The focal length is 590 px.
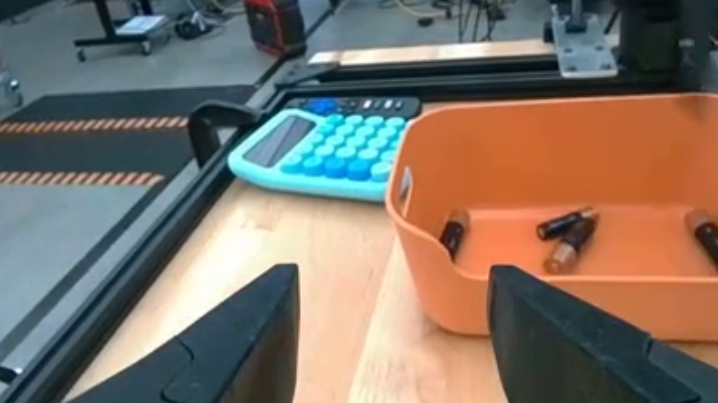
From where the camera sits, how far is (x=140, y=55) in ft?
12.47

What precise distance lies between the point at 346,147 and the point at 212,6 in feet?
13.43

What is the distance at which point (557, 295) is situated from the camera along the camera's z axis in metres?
0.09

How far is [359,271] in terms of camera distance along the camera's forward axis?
0.39 metres

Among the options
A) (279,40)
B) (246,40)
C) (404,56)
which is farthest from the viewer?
(246,40)

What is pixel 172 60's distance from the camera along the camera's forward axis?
11.868 feet

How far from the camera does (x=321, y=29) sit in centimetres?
358.6

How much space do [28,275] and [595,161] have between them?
1942 mm

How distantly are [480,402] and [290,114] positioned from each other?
0.34 meters

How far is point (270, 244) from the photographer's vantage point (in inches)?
16.78

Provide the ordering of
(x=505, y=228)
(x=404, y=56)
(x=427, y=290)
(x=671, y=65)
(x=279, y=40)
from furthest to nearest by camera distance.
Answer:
(x=279, y=40), (x=404, y=56), (x=671, y=65), (x=505, y=228), (x=427, y=290)

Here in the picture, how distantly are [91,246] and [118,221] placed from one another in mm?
145

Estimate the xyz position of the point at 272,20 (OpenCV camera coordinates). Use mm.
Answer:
(-488, -1018, 3259)

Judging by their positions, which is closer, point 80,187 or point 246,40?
point 80,187

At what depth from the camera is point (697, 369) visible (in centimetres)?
6.7

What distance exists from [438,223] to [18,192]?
2462mm

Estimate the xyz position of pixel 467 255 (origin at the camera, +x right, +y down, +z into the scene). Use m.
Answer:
(0.070, 0.035, 0.379)

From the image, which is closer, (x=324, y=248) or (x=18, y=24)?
(x=324, y=248)

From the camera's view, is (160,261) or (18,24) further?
(18,24)

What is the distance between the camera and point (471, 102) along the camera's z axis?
0.58 m

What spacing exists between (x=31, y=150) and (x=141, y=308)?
275.2 cm

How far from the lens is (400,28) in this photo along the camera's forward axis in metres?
3.39

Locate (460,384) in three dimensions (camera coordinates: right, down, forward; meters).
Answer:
(0.051, 0.092, 0.300)
